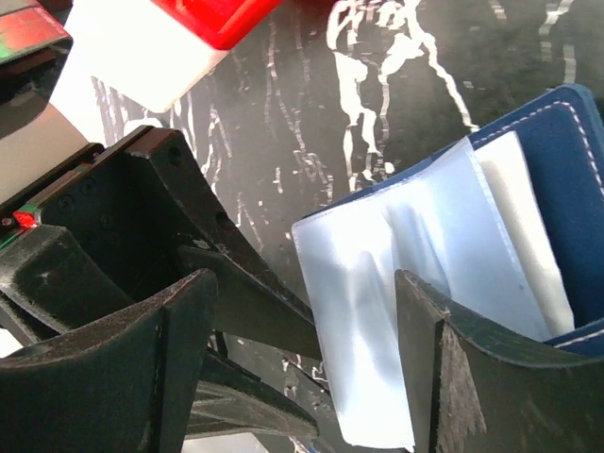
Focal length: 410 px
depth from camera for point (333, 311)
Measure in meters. Roughly 0.158 m
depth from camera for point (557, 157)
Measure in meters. Roughly 0.103 m
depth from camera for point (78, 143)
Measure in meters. Roughly 0.150 m
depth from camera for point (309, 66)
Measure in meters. Roughly 0.201 m
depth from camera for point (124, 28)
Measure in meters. Roughly 0.236 m
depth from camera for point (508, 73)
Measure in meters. Roughly 0.123 m
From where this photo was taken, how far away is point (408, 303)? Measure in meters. Roughly 0.123 m
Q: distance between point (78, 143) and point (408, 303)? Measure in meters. Roughly 0.127 m
